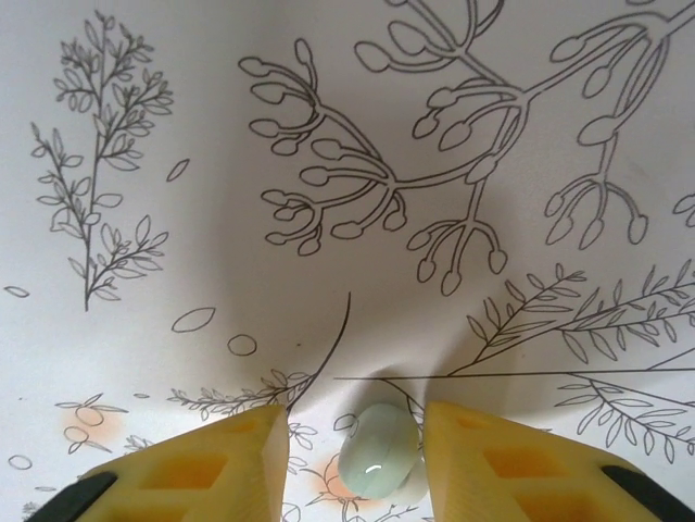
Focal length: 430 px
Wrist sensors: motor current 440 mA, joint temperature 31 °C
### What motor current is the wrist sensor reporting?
The motor current is 440 mA.

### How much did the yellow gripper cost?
Can't tell from the photo

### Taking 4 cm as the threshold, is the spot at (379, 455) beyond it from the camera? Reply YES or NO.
YES.

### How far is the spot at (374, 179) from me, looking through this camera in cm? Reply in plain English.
As far as I can tell, the spot at (374, 179) is 7.1 cm from the camera.

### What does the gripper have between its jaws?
A smooth, rounded, pale green object

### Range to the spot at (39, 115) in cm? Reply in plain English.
Seen from the camera, the spot at (39, 115) lies at a depth of 6.9 cm.

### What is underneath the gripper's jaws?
A pale surface with plant drawings

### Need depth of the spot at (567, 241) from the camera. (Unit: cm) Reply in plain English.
Looking through the camera, the spot at (567, 241) is about 7.3 cm away.

